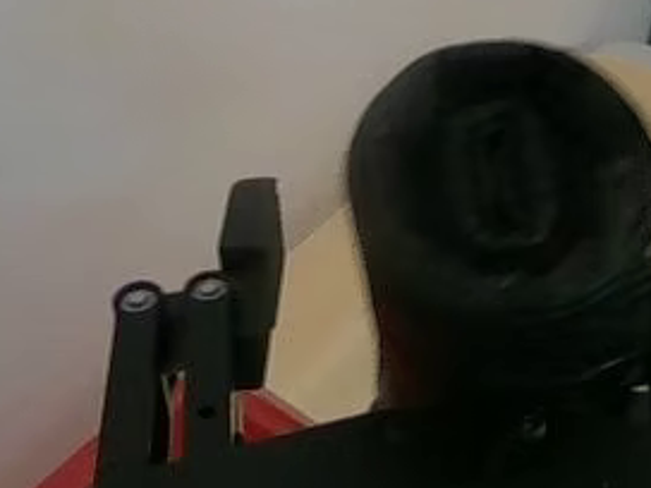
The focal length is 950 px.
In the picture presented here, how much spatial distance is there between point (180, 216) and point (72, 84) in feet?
0.33

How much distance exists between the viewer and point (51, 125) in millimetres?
372

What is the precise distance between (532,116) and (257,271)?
60 mm

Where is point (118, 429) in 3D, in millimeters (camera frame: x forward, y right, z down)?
(147, -30, 27)

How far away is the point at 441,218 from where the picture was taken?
0.12 metres

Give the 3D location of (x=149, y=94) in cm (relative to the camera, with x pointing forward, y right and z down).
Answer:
(40.6, -7.4, -6.4)

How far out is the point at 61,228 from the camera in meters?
0.40

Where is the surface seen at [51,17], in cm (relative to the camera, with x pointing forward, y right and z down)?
(35.0, -10.0, -8.4)

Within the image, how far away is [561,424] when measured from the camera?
126mm

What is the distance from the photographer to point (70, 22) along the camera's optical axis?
358mm

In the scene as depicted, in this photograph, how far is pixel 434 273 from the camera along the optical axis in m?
0.12

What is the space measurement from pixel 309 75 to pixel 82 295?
0.16 metres

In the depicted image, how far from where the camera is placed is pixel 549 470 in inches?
4.76

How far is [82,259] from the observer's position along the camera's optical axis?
416 mm

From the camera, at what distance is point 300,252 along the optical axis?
0.49 m

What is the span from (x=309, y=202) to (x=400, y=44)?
107mm

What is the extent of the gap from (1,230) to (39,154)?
0.03 m

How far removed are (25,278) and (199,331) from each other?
258 mm
